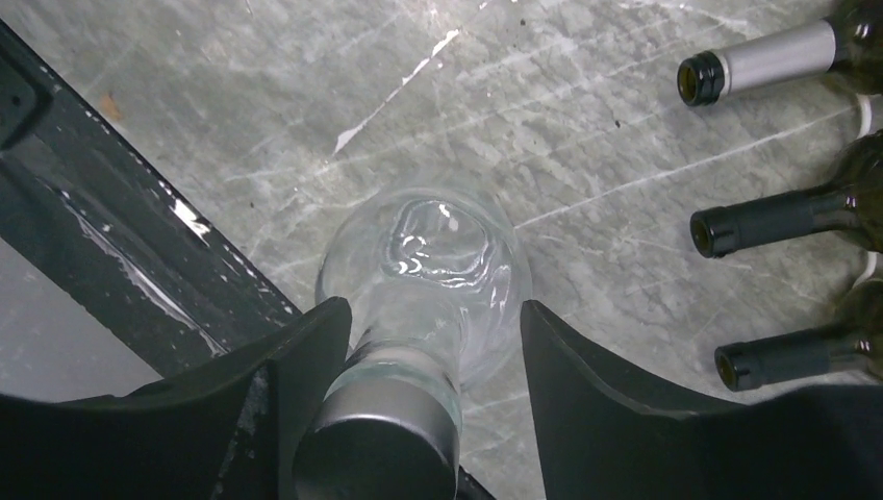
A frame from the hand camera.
[request] With two side-by-side cameras at this spot, which would have the smaller pixel offset between views: the shiny silver cap located at column 378, row 448 or the wine bottle located at column 835, row 46?
[reply] the wine bottle
[request] Mirror the photo across its vertical centre line. From the shiny silver cap located at column 378, row 448, which way is the wine bottle located at column 835, row 46 now, left or right?
[reply] left
[request] Raising the minimum range of a depth filter until one of the wine bottle located at column 835, row 46 or the shiny silver cap located at column 378, row 448 is dropped, which goes first?
[reply] the shiny silver cap
[request] Suppose the wine bottle located at column 835, row 46 stays put and the shiny silver cap located at column 378, row 448 gets nudged toward it. Seen from the camera, does the shiny silver cap located at column 378, row 448 slide right or left?
[reply] right
